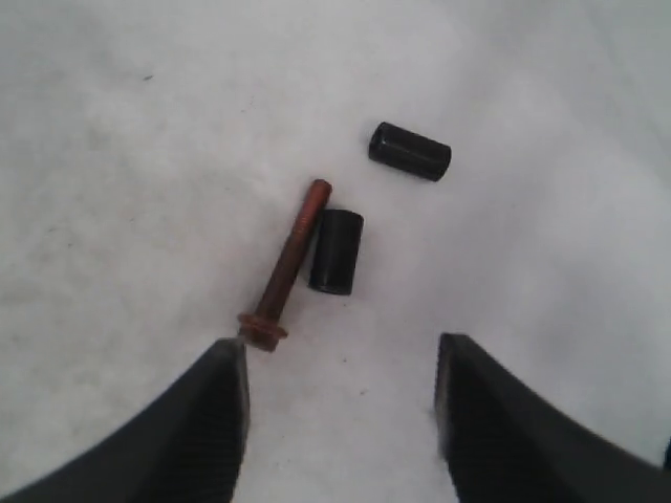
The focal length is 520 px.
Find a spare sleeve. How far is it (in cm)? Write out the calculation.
Pixel: (409, 152)
Edges: (372, 138), (448, 167)
Span in the image = sqrt((448 - 372)^2 + (167 - 138)^2) = 81 px
Real span ≈ 3.5 cm
Distance = focal length * real span / span in the image = 520 * 3.5 / 81 = 22.5 cm
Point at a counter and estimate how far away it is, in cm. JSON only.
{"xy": [126, 157], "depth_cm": 18.3}
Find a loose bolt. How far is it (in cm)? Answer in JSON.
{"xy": [288, 267], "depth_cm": 19.4}
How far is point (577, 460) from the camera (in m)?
0.07
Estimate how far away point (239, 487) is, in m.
0.18
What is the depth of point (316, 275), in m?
0.19
